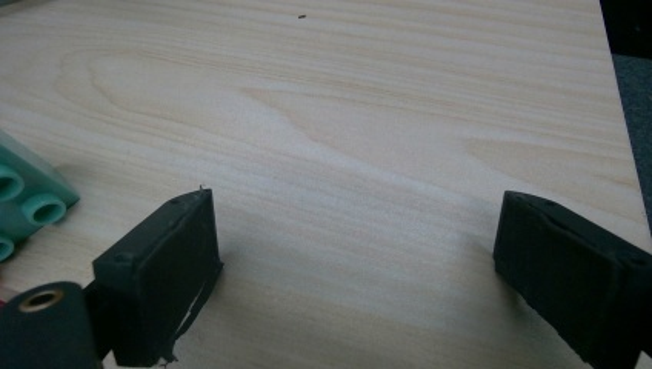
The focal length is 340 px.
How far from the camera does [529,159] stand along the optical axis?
0.117 metres

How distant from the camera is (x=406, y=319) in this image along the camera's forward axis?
0.303 feet

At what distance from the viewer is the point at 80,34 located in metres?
0.152

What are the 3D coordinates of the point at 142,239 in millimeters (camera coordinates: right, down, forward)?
(-35, 10, 63)

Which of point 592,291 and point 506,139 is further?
point 506,139

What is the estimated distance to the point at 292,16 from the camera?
15.6 cm

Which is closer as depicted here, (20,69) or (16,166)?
(16,166)

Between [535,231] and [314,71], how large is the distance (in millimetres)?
101

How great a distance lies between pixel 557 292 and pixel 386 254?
0.143ft

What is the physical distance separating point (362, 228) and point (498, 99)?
7.8 cm

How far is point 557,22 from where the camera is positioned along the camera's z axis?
0.153 metres

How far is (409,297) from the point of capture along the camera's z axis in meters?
0.095

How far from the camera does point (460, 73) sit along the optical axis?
0.451ft

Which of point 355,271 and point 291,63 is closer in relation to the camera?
point 355,271

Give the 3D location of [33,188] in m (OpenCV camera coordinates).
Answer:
(-0.084, 0.001, 0.096)

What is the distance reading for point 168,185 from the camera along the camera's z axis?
0.372 feet

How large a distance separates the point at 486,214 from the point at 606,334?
0.164ft

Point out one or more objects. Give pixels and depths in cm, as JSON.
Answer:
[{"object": "green brick", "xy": [26, 200], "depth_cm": 9.6}]
